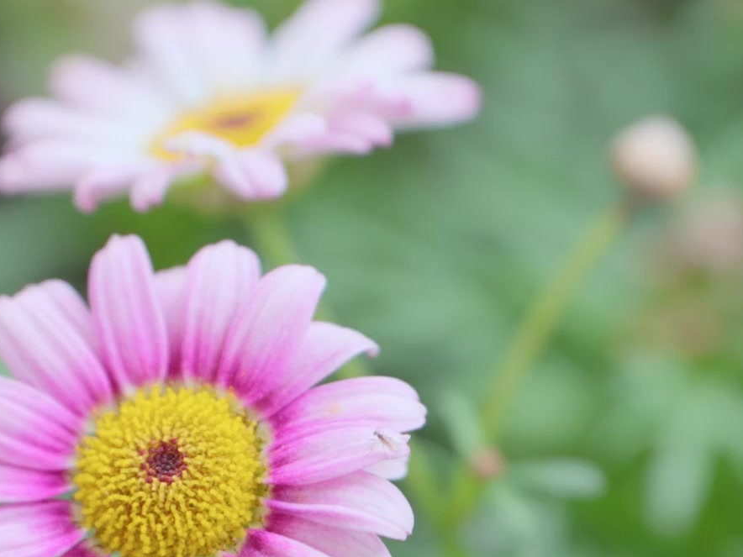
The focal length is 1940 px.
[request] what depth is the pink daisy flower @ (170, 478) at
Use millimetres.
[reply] 168
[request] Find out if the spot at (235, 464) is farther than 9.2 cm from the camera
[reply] Yep
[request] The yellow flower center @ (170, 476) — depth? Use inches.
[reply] 6.6
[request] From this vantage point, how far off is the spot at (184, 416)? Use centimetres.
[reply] 17.0
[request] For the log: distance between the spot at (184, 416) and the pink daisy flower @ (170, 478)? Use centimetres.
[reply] 0.6
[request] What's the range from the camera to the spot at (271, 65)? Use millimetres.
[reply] 209
